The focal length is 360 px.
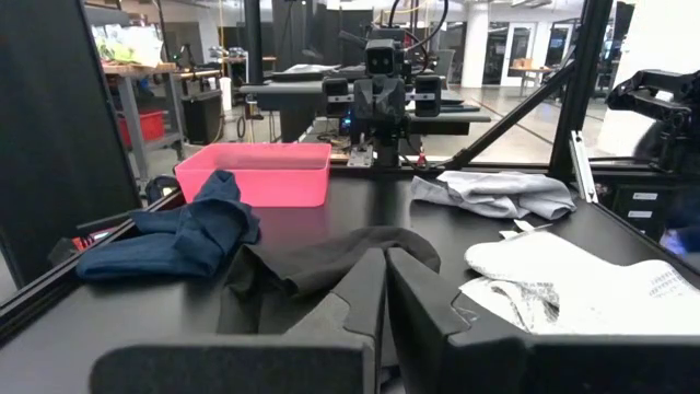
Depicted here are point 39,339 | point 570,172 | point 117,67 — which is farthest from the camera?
point 117,67

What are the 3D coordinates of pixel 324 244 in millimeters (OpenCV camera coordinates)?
(-37, 56, 451)

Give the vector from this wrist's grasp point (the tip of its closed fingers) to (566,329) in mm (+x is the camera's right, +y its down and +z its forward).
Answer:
(186, 100, 213)

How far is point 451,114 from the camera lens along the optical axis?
1.160 metres

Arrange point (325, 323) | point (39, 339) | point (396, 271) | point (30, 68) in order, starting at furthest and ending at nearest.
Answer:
point (30, 68) > point (39, 339) > point (396, 271) > point (325, 323)

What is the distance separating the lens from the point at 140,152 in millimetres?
2928

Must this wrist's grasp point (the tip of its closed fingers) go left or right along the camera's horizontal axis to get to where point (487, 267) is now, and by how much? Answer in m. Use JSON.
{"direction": "right", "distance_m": 0.145}

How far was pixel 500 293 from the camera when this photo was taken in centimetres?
37.0

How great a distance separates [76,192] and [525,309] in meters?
1.832

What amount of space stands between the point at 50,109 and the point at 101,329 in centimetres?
153.3

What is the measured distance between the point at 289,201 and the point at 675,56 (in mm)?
3274

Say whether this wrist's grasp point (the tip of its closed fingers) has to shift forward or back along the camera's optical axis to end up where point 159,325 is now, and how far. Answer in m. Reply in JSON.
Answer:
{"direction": "forward", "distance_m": 0.233}

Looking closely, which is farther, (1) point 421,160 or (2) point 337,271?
(1) point 421,160

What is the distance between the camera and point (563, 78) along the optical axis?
669 millimetres

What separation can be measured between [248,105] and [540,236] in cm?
100.9

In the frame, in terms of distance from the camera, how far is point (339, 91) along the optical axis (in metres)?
0.584

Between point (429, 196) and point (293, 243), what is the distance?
0.853 ft

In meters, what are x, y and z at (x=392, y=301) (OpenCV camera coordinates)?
(0.010, 0.026, 0.091)

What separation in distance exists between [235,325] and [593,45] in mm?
741

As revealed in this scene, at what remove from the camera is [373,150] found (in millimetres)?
775

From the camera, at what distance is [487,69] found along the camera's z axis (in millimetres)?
4357

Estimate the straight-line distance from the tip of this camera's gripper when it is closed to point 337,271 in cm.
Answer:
28.6

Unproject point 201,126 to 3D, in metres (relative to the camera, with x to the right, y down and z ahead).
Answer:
(-1.831, -0.894, 4.272)

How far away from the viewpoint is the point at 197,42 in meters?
4.481

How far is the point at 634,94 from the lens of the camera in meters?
0.754

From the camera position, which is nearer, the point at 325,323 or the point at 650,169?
the point at 325,323

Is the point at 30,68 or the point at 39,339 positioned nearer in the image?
the point at 39,339
